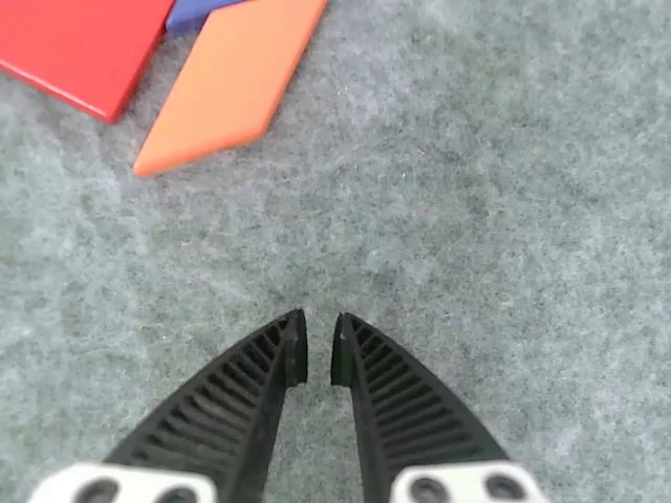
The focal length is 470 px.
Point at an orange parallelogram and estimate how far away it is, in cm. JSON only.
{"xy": [222, 102], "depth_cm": 12.7}
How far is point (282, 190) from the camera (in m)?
0.136
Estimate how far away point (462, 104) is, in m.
0.147
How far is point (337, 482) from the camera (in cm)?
13.5
